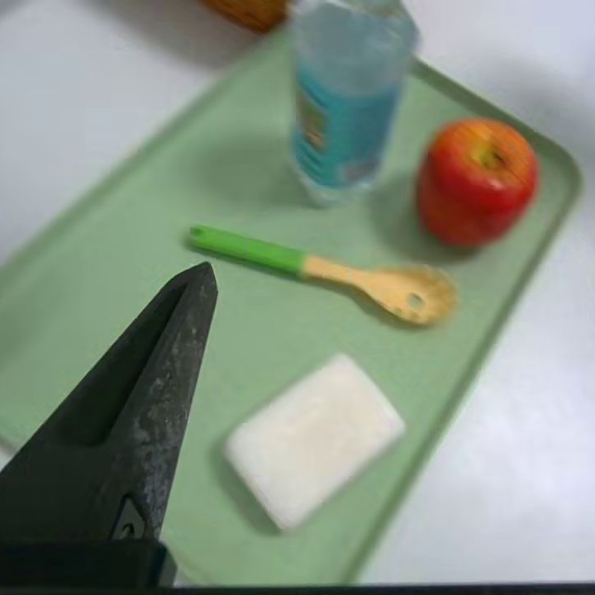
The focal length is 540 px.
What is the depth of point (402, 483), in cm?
30.4
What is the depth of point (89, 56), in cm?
39.7
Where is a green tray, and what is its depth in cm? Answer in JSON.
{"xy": [21, 340], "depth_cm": 30.4}
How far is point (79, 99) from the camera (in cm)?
38.0
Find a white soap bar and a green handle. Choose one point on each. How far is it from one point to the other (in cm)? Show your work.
White soap bar: pixel (307, 443), depth ≈ 28.0 cm
Green handle: pixel (215, 240), depth ≈ 33.5 cm
Difference across the image ≈ 13.0 cm
Depth difference = 33.5 − 28.0 = 5.5 cm
Total distance = √(difference across the image² + depth difference²) = √(13.0² + 5.5²) = 14.1 cm
